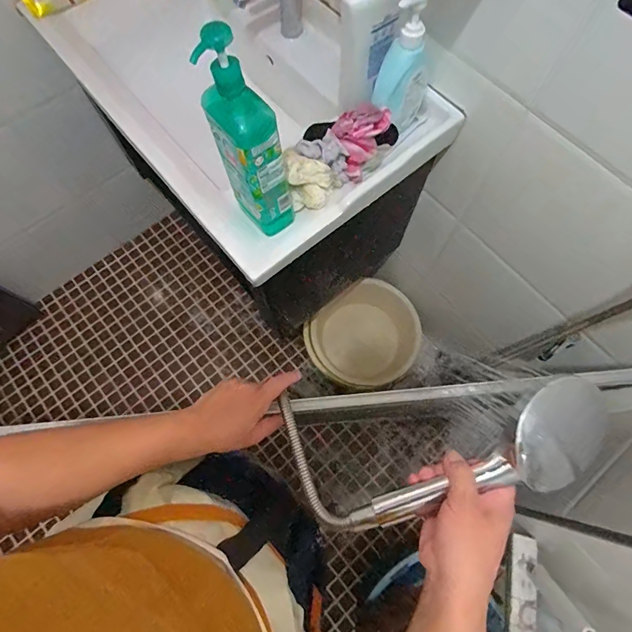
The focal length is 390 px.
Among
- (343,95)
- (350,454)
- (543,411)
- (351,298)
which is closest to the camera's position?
(543,411)

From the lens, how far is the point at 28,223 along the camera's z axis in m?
1.31

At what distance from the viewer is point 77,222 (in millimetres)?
1416

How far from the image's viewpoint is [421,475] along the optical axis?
0.36 meters

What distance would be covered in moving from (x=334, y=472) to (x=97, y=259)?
131.6cm

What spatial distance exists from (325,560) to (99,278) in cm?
130.3

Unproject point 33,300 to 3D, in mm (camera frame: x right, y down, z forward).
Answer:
(-1061, -60, 1462)

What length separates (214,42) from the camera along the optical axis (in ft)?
1.30

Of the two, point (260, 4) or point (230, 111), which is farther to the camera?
point (260, 4)

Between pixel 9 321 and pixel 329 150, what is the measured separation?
1.46 metres

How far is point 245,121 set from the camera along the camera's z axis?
0.46m

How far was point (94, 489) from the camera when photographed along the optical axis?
36.7 centimetres

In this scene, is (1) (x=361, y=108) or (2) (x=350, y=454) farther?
(2) (x=350, y=454)

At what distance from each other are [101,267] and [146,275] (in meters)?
0.18

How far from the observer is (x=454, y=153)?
0.76 metres

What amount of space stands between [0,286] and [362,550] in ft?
4.82

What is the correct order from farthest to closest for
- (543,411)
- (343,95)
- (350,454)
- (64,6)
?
1. (64,6)
2. (350,454)
3. (343,95)
4. (543,411)

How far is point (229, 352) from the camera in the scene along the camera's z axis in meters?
1.42

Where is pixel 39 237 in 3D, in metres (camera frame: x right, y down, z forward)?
(-0.969, -0.276, 1.363)

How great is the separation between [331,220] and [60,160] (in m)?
1.09

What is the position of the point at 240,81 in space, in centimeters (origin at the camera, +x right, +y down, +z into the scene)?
(-8.5, -26.3, 43.7)

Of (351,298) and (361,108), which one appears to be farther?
(351,298)

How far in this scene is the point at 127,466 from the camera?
382 mm
